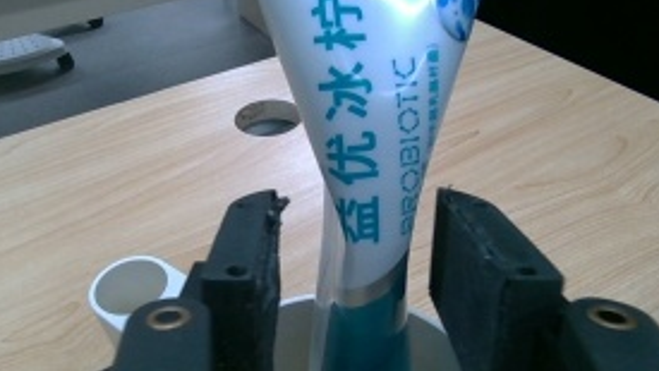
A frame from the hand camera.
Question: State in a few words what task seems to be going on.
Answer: gripping a toothpaste-like tube

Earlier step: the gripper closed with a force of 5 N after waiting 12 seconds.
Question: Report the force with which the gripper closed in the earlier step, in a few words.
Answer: 5 N

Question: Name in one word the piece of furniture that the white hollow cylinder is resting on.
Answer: table

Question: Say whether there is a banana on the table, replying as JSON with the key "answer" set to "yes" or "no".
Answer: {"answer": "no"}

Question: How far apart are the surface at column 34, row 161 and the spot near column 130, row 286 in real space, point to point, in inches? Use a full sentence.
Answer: The distance of the surface at column 34, row 161 from the spot near column 130, row 286 is about 10.0 inches.

